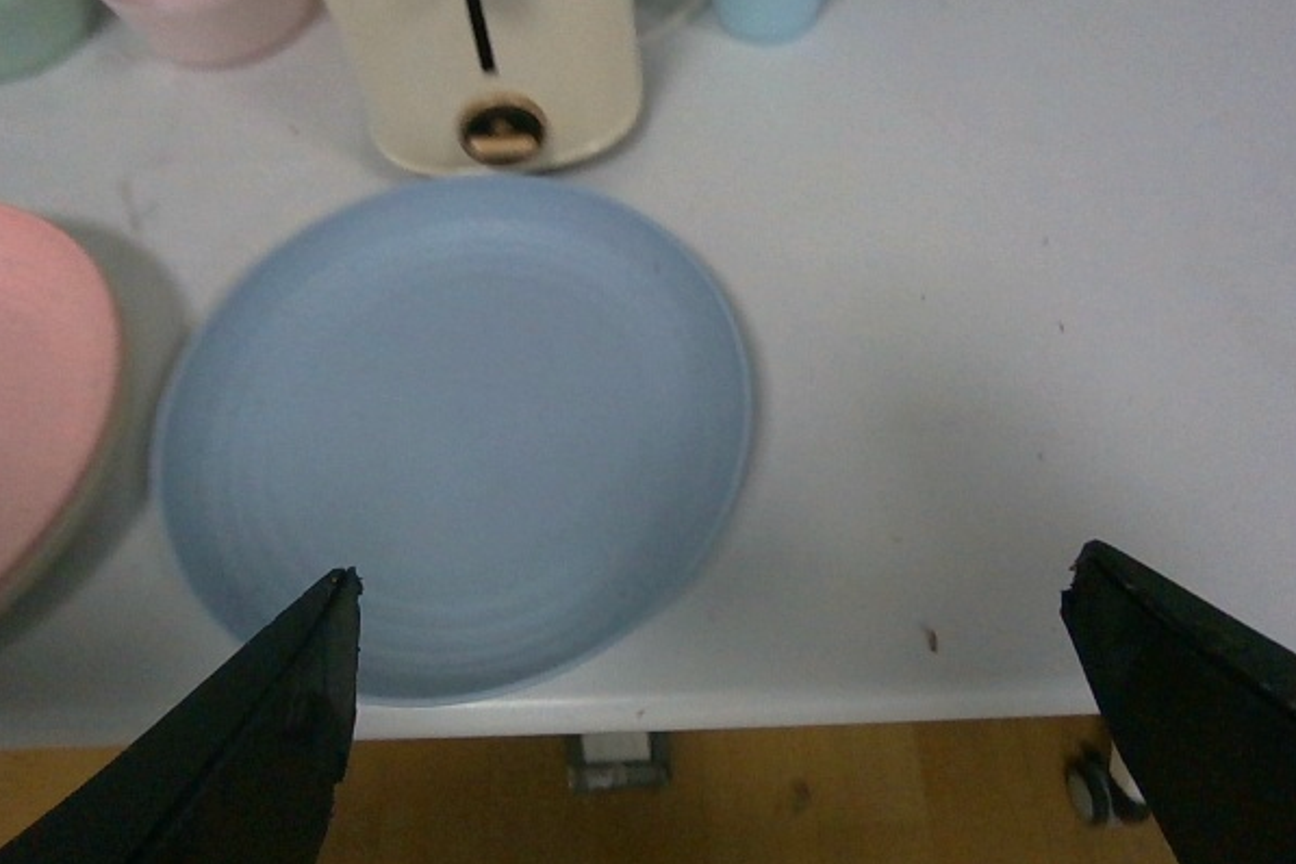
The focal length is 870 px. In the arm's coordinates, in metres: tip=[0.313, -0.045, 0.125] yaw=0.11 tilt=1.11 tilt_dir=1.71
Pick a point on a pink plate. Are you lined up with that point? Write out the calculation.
Pink plate: at (16, 326)
Where the gripper would land if lowered straight down: (668, 810)
Gap right in the image ≈ -0.288 m
Gap up in the image ≈ 0.194 m
Image right, in the arm's axes = (cos(yaw), sin(yaw)) = (cos(0.11), sin(0.11)) = (0.994, 0.110)
Image up, in the arm's axes = (-sin(yaw), cos(yaw)) = (-0.110, 0.994)
Move = gap right · image right + gap up · image up = -0.288 · (0.994, 0.110) + 0.194 · (-0.110, 0.994) = (-0.308, 0.161) m
New position = tip + move = (0.313, -0.045) + (-0.308, 0.161) = (0.005, 0.116) m
Length of the move = √((-0.308)² + 0.161²) = 0.348 m
Lined up (within 0.02 m)? 0.348 ≥ 0.02, so no
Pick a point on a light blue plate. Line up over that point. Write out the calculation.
Light blue plate: at (474, 391)
Where the gripper would land if lowered straight down: (668, 810)
Gap right in the image ≈ -0.076 m
Gap up in the image ≈ 0.157 m
Image right, in the arm's axes = (cos(yaw), sin(yaw)) = (cos(0.11), sin(0.11)) = (0.994, 0.110)
Image up, in the arm's axes = (-sin(yaw), cos(yaw)) = (-0.110, 0.994)
Move = gap right · image right + gap up · image up = -0.076 · (0.994, 0.110) + 0.157 · (-0.110, 0.994) = (-0.093, 0.148) m
New position = tip + move = (0.313, -0.045) + (-0.093, 0.148) = (0.220, 0.103) m
Length of the move = √((-0.093)² + 0.148²) = 0.175 m
Lined up already (within 0.02 m)? 0.175 ≥ 0.02, so no
